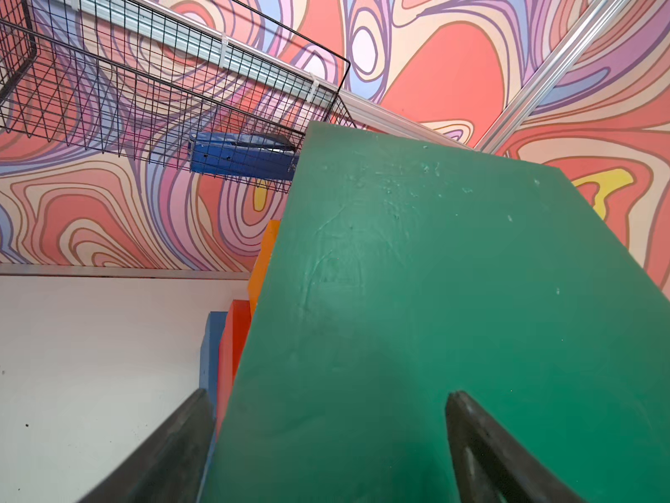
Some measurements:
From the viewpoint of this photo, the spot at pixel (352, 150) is 219 mm away.
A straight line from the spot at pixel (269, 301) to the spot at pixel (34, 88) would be 488 mm long.
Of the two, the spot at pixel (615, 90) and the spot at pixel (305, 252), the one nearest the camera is the spot at pixel (305, 252).
